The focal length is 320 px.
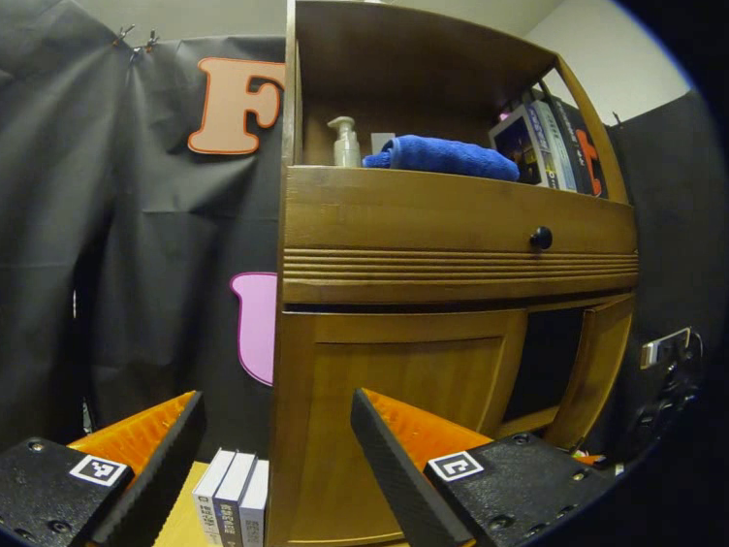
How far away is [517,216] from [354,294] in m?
0.200

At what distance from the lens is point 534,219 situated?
0.309 metres

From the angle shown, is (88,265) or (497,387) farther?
(88,265)

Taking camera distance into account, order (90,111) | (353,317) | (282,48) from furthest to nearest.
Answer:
(282,48) → (90,111) → (353,317)

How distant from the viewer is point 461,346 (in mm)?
303

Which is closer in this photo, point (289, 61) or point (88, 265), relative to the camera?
point (289, 61)

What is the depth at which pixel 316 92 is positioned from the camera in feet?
2.017

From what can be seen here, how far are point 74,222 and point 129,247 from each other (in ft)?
0.457

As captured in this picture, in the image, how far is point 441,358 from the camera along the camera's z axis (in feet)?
0.986

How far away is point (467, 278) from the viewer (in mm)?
294

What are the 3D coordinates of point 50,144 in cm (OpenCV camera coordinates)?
(-51.7, -25.5, 27.7)

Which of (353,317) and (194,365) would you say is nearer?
(353,317)

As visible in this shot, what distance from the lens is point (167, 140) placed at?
539 millimetres

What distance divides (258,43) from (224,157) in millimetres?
448

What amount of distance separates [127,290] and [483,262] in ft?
1.895

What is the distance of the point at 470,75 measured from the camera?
0.529 m

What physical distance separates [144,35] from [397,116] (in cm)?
82.9

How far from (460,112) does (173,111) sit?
2.363ft

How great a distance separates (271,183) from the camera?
61.0 cm

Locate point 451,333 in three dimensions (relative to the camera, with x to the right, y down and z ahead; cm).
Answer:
(8.9, 6.7, 29.9)

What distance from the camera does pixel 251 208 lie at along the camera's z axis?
595 millimetres

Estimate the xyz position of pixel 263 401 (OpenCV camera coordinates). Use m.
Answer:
(-0.194, 0.311, 0.581)

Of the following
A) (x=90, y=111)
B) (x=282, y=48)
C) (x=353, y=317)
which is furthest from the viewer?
(x=282, y=48)
